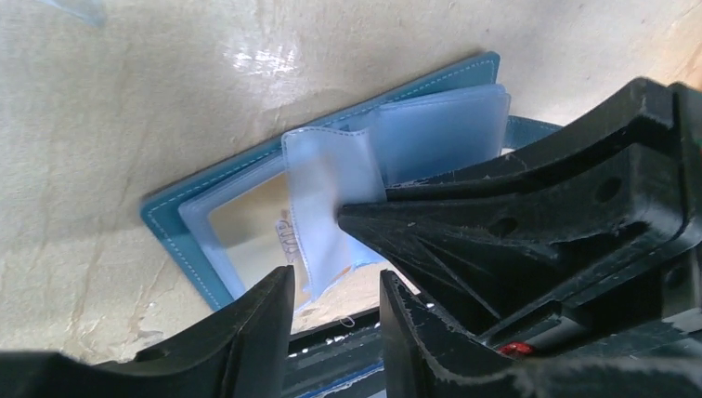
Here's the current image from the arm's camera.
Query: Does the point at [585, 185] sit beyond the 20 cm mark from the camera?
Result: nope
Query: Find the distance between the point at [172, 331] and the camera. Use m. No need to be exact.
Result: 0.19 m
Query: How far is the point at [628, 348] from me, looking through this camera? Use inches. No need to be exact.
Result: 4 in
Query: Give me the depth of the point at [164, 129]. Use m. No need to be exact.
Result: 0.13 m
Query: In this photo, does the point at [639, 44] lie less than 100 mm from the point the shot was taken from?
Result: nope
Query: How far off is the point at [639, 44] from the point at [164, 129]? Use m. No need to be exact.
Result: 0.27 m
